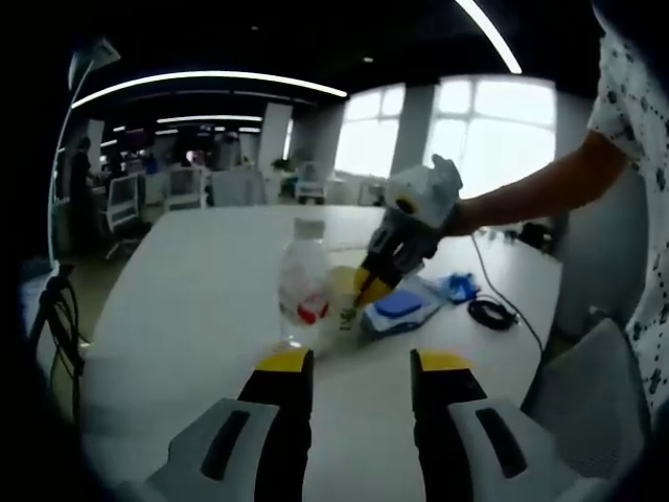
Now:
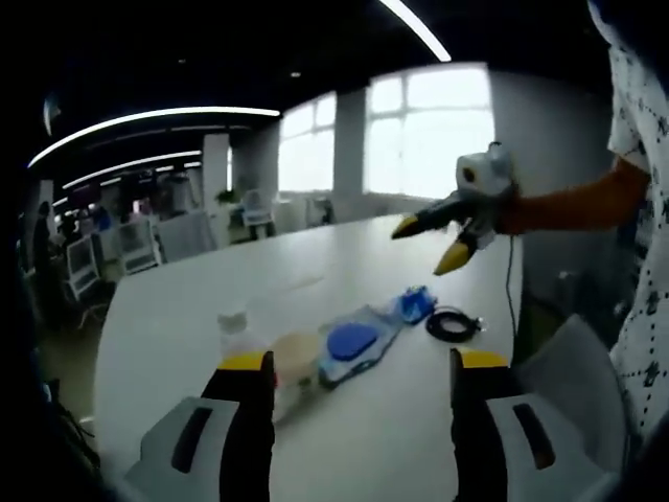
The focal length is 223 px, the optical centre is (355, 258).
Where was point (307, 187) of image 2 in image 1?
[364, 171]
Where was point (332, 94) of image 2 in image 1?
[401, 86]
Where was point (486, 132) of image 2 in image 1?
[547, 150]
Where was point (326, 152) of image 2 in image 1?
[388, 141]
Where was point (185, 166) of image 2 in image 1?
[244, 130]
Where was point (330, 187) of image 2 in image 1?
[386, 176]
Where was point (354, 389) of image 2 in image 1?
[395, 344]
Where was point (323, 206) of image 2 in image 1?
[376, 193]
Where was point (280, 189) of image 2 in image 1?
[336, 168]
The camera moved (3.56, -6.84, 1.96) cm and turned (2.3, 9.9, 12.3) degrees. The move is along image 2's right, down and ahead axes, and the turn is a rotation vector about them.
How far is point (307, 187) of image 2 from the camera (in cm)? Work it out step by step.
Same point in image 1: (364, 171)
Lens distortion: small
Without the rotation = (364, 171) rotated by (-2.3, -9.9, -12.3) degrees = (308, 184)
Shift in y = 184 - 187 = -3 px, too small to triangulate
Depth by eye ≈ 377.5 cm
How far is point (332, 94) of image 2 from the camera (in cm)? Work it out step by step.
Same point in image 1: (401, 86)
Lens distortion: too large to triangulate
Depth by eye ≈ 291.0 cm
